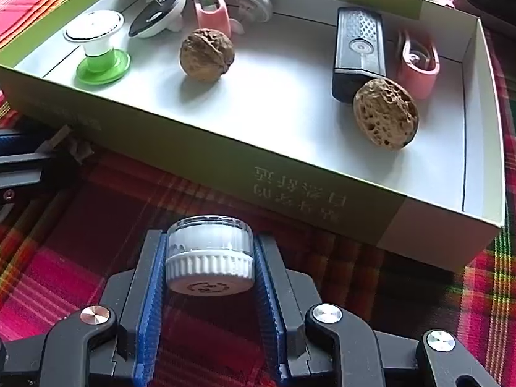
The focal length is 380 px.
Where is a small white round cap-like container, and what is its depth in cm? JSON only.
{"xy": [209, 251], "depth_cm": 10.3}
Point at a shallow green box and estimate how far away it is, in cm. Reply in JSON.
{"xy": [288, 157], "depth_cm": 11.8}
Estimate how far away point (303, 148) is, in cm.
16.7
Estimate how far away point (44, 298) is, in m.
0.130
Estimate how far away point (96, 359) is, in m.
0.069
